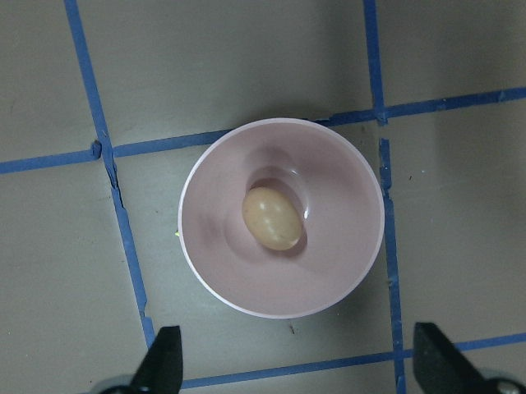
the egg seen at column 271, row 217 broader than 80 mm No
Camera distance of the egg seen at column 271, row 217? 307 mm
